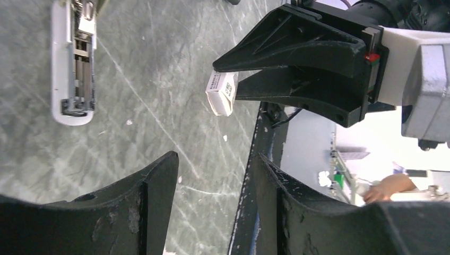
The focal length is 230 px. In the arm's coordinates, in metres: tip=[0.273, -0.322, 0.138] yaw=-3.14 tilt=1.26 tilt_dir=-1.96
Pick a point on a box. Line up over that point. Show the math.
Box: pixel (222, 83)
Where the gripper would land: (121, 160)
Error right in the picture ≈ 0.033 m
Error up in the picture ≈ 0.066 m
Picture right, in the arm's axes = (cos(yaw), sin(yaw)) = (cos(-3.14), sin(-3.14)) = (-1.000, -0.002)
Picture up, in the arm's axes = (-sin(yaw), cos(yaw)) = (0.002, -1.000)
Move = error right × picture right + error up × picture up = 0.033 × (-1.000, -0.002) + 0.066 × (0.002, -1.000) = (-0.033, -0.066) m
New position = tip + move = (0.273, -0.322) + (-0.033, -0.066) = (0.240, -0.388) m
Distance to move = √((-0.033)² + (-0.066)²) = 0.074 m
Lined up before moving (within 0.02 m)? 0.074 ≥ 0.02, so no
